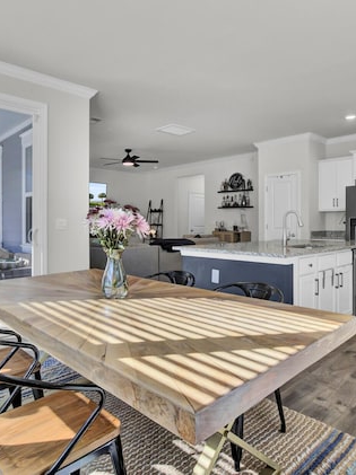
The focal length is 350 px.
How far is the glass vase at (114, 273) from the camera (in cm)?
168.5
